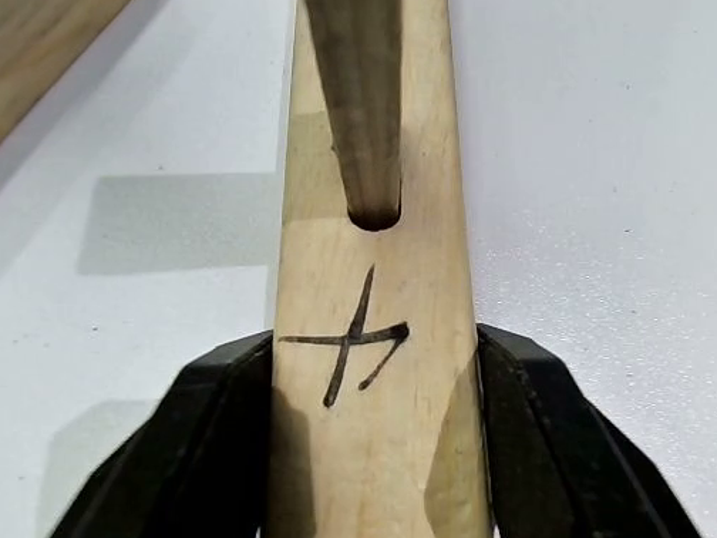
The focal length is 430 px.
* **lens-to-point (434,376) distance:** 8.1 centimeters.
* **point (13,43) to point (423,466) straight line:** 14.6 centimeters.
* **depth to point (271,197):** 11.8 centimeters.
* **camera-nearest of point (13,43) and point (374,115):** Point (374,115).
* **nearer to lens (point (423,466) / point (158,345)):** Point (423,466).
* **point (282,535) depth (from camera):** 7.0 centimeters.
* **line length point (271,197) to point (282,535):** 8.1 centimeters.
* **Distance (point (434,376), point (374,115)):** 4.7 centimeters.
